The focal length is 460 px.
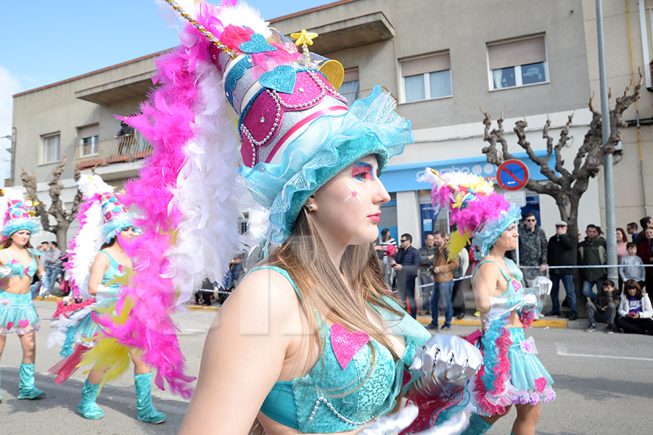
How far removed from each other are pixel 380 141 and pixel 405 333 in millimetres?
686

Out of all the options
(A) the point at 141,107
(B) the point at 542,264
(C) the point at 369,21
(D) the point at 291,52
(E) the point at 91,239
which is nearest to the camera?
(D) the point at 291,52

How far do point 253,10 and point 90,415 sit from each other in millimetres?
4262

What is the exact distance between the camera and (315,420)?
1306mm

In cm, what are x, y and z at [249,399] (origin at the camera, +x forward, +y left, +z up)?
(114, 19, -45)

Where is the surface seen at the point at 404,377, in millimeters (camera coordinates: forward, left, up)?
(1549, -261, -536)

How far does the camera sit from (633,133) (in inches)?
439

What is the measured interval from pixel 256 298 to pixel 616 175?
1229 centimetres

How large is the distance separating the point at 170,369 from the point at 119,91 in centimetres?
1838

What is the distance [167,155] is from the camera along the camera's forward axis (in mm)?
2164

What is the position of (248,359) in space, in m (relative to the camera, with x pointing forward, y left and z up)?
(1.15, 0.19, -0.35)

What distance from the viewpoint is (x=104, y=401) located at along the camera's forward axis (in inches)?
200

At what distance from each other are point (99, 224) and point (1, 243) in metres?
1.23

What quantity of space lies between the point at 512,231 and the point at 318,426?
125 inches

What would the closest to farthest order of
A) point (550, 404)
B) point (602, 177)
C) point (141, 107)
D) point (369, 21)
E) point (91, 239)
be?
point (141, 107) → point (550, 404) → point (91, 239) → point (602, 177) → point (369, 21)

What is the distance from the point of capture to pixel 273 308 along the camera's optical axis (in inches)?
49.4

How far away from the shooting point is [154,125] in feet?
7.21

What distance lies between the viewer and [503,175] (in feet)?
27.1

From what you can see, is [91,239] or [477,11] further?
[477,11]

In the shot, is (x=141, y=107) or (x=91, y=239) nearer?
(x=141, y=107)

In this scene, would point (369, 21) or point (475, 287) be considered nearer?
point (475, 287)

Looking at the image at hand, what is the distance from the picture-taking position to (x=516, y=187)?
8.14 meters

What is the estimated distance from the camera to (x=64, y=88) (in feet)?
67.9
